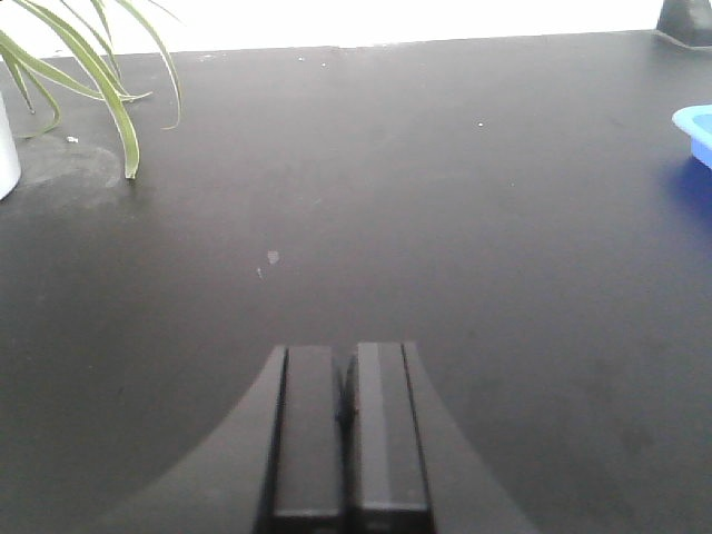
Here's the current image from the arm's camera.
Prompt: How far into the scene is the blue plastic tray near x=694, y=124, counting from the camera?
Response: 45.7cm

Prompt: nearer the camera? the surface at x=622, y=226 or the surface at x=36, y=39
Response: the surface at x=622, y=226

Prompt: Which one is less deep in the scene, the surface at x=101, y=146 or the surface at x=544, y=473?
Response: the surface at x=544, y=473

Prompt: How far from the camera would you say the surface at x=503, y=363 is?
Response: 29.3cm

